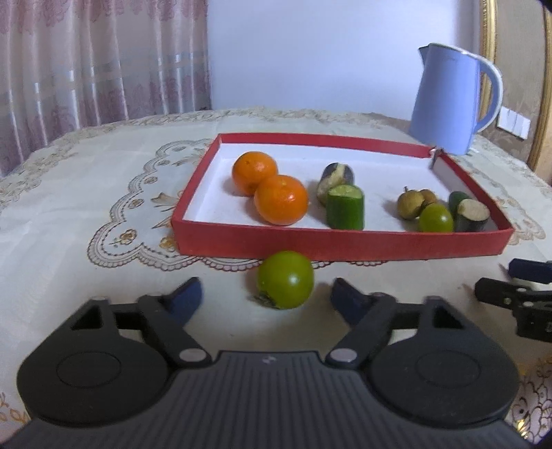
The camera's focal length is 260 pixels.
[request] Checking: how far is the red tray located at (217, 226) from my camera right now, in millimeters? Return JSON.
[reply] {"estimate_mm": 168}
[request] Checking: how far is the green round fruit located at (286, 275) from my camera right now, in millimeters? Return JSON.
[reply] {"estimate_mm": 141}
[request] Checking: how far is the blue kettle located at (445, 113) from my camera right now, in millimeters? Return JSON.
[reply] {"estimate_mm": 403}
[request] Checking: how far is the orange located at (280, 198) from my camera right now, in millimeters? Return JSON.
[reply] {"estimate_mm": 201}
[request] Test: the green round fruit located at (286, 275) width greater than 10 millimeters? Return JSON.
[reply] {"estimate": true}
